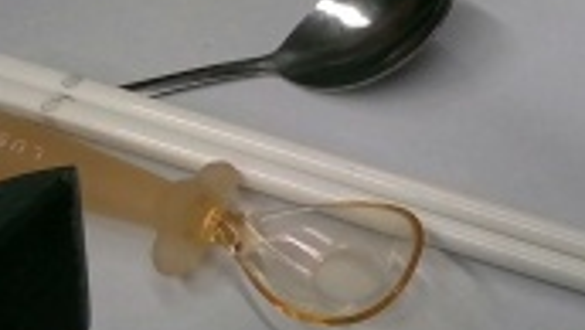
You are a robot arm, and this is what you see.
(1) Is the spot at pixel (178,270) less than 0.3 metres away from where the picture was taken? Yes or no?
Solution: Yes
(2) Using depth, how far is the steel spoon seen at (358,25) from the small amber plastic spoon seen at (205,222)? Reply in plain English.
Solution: Measured point to point, the steel spoon seen at (358,25) and the small amber plastic spoon seen at (205,222) are 6.0 centimetres apart.
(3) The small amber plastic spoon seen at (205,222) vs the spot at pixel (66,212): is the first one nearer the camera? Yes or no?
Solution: No
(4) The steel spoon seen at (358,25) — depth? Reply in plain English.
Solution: The range from the camera to the steel spoon seen at (358,25) is 17.7 centimetres.
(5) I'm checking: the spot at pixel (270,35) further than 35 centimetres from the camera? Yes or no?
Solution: No
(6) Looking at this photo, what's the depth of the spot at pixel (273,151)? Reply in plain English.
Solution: Seen from the camera, the spot at pixel (273,151) lies at a depth of 16.8 centimetres.
